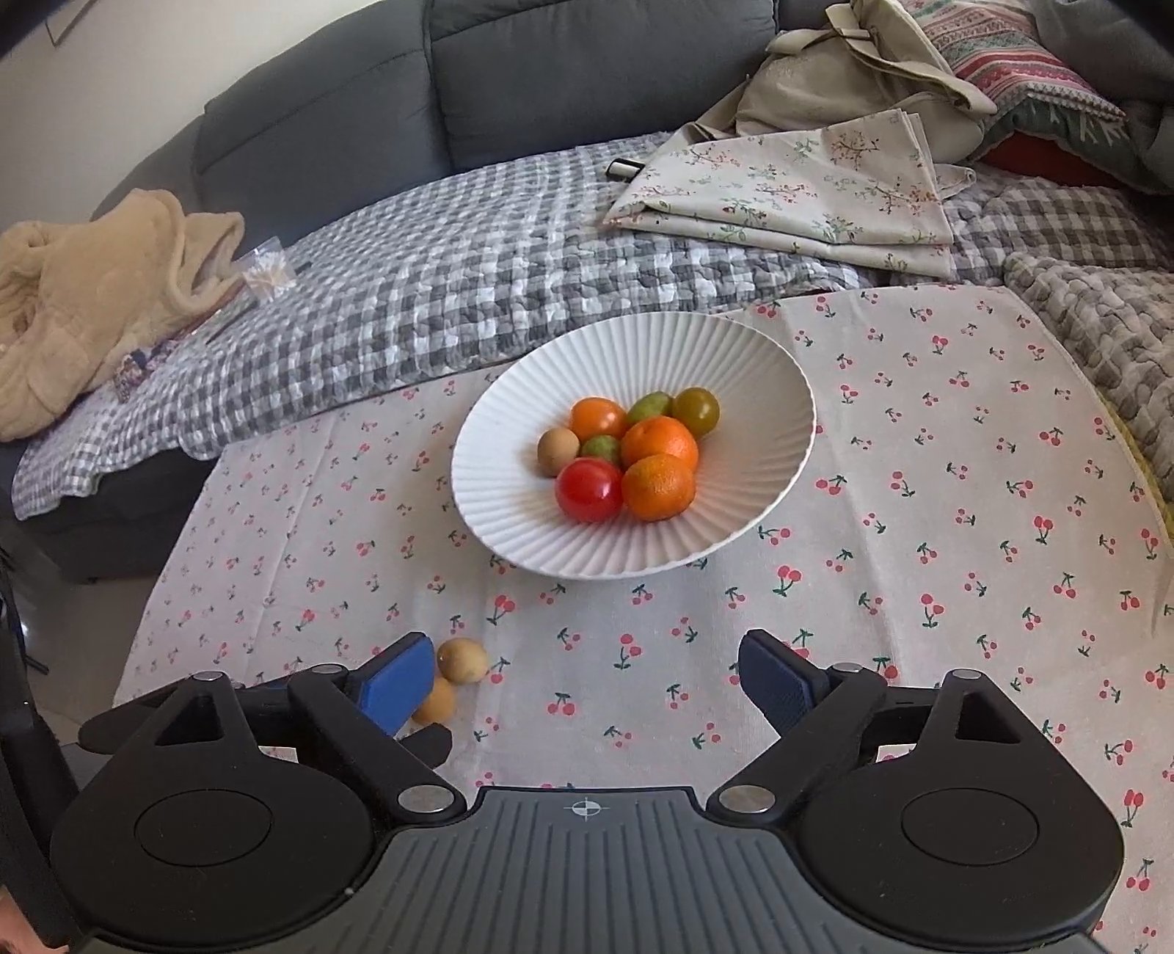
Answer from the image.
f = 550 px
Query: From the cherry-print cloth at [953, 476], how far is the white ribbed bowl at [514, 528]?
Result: 26cm
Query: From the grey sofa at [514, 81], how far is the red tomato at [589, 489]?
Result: 79cm
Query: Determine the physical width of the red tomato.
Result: 4cm
